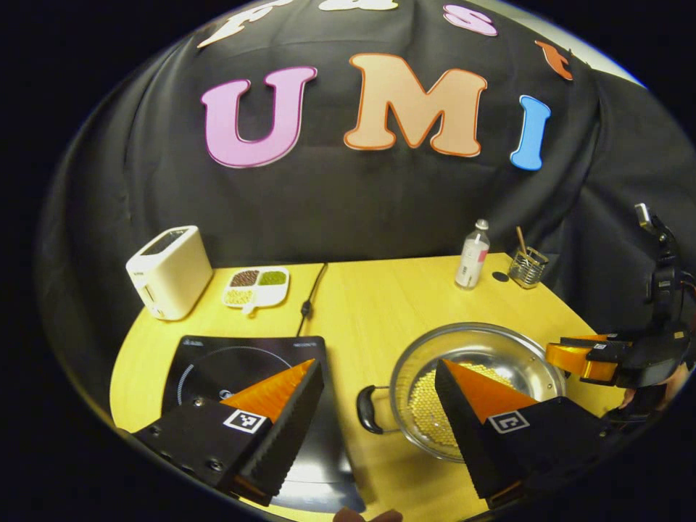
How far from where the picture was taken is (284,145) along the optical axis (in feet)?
1.54

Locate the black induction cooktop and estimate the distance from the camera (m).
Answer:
[241, 362], 0.302 m

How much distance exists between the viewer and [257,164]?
0.49 m

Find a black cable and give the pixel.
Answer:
(307,304)

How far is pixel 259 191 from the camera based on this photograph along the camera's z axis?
0.54m

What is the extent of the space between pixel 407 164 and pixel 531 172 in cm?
42.7

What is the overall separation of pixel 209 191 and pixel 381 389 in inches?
25.35

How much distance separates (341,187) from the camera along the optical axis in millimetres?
543

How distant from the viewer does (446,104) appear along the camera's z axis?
39.2cm

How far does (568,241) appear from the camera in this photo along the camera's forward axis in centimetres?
62.5

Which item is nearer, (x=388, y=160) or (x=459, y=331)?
(x=459, y=331)

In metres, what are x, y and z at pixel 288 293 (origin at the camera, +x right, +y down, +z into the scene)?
(-0.142, 0.086, 0.535)

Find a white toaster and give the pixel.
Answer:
[169,272]

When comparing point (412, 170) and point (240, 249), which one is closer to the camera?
point (412, 170)

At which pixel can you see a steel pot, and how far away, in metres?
[495, 348], 0.294 metres

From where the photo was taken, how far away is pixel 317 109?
0.42 m

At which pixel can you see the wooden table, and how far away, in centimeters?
(379, 305), 49.9 centimeters

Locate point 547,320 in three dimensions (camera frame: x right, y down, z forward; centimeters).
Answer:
(47.6, 16.7, 39.1)

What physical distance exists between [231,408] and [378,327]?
0.39 metres

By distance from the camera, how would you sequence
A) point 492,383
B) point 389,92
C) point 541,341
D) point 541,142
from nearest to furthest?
1. point 492,383
2. point 541,341
3. point 389,92
4. point 541,142

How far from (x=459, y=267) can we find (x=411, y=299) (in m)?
0.16

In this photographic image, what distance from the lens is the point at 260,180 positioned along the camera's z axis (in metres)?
0.52
